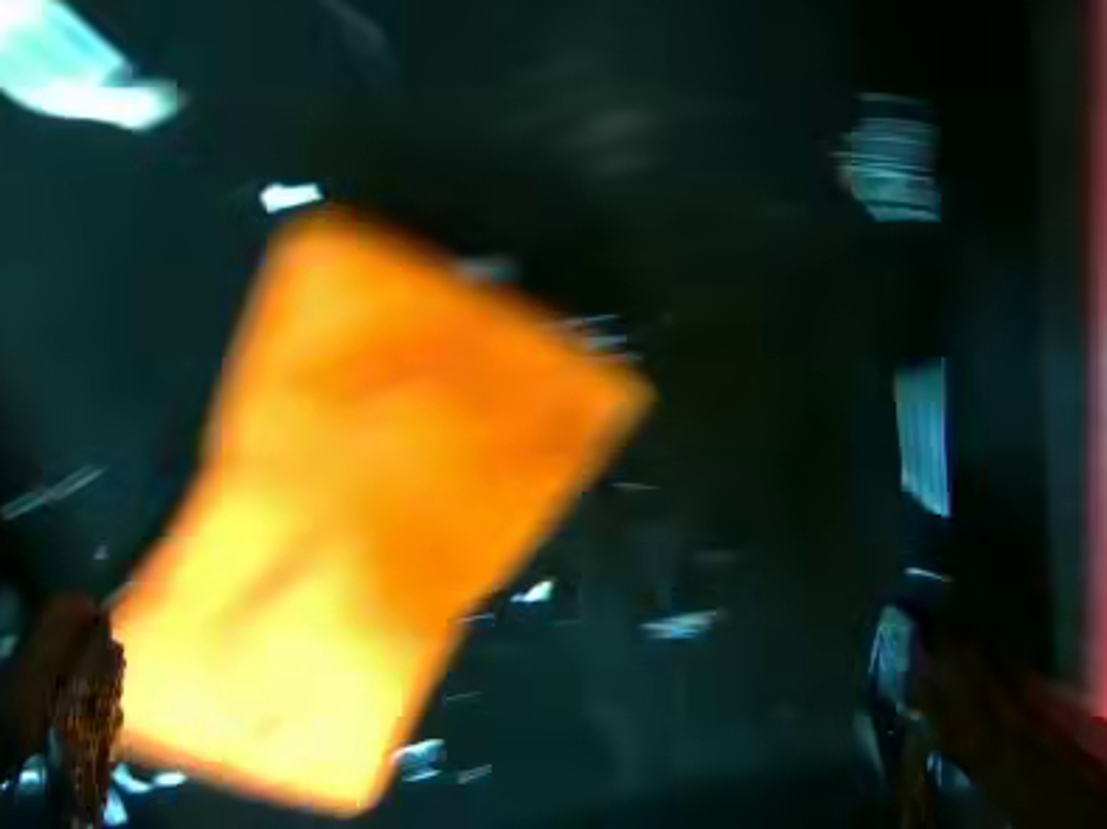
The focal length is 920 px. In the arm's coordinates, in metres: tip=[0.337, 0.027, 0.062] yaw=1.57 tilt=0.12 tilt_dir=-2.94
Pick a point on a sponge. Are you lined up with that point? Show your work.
Sponge: at (366, 507)
Spot straight below the gripper: (497, 413)
Offset right in the picture ≈ -0.022 m
Offset up in the picture ≈ -0.016 m
Picture right, in the arm's axes = (cos(yaw), sin(yaw)) = (cos(1.57), sin(1.57)) = (0.001, 1.000)
Picture up, in the arm's axes = (-sin(yaw), cos(yaw)) = (-1.000, 0.001)
Move = offset right * picture right + offset up * picture up = -0.022 * (0.001, 1.000) + (-0.016) * (-1.000, 0.001) = (0.016, -0.022) m
Target = tip + move = (0.337, 0.027) + (0.016, -0.022) = (0.353, 0.005) m
Distance to move = sqrt(0.016^2 + (-0.022)^2) = 0.027 m
Lined up (within 0.02 m)? 0.027 >= 0.02, so no
